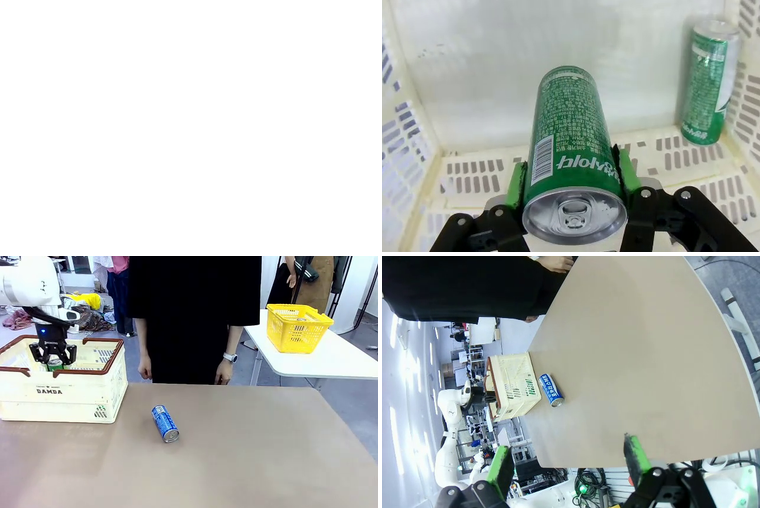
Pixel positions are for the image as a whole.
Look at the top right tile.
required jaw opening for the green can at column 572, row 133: 45 millimetres.
